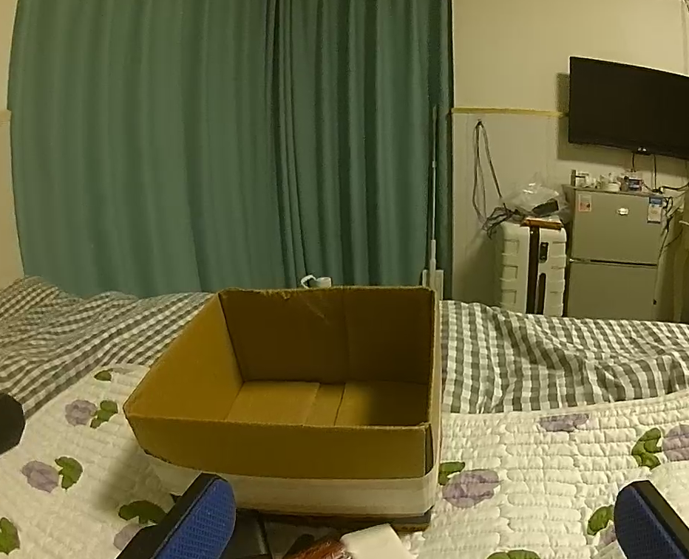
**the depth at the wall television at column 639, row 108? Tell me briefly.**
It's about 172.1 centimeters away.

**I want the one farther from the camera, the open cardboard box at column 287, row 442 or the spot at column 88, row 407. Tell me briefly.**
the spot at column 88, row 407

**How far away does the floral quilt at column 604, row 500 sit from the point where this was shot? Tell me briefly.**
27.8 centimeters from the camera.

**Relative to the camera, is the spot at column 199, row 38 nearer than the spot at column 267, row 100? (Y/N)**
Y

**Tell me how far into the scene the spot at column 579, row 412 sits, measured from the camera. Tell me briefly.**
36.9 centimeters or so.

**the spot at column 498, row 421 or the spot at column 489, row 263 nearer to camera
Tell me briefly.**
The spot at column 498, row 421 is nearer the lens.

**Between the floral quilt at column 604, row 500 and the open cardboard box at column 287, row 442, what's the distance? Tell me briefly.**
Estimated: 24.3 centimeters.

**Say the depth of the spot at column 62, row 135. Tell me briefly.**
Depth: 113.1 centimeters.

